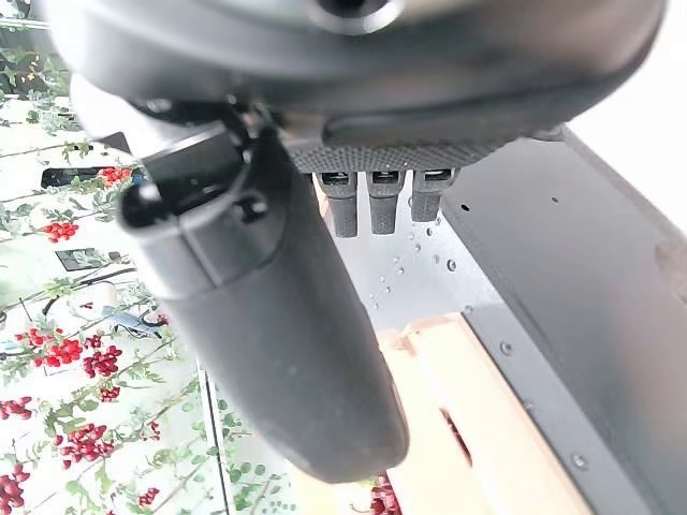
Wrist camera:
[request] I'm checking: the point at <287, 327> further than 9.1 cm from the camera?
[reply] No.
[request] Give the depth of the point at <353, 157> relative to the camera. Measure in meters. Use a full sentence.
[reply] From the viewpoint of this photo, the point at <353, 157> is 0.075 m away.
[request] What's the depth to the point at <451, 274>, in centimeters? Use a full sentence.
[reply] The depth of the point at <451, 274> is 36.5 cm.
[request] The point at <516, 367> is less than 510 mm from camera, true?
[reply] Yes.
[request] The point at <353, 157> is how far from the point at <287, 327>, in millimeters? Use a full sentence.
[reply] Taking depth into account, the point at <287, 327> and the point at <353, 157> are 42 mm apart.
